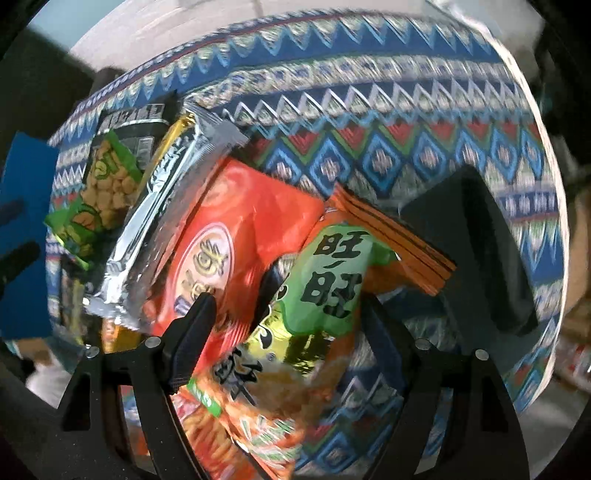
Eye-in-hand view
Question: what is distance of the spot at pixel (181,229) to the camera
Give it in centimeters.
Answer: I'd say 12 centimeters.

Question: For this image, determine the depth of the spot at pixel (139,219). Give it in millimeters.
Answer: About 113 millimeters from the camera.

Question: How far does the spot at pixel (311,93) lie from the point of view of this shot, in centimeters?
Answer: Roughly 15 centimeters.

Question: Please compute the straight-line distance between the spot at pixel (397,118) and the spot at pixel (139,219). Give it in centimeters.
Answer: roughly 18 centimeters

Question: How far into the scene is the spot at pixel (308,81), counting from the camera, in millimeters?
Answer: Close to 149 millimeters.

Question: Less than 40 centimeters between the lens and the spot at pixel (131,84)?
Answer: Yes.

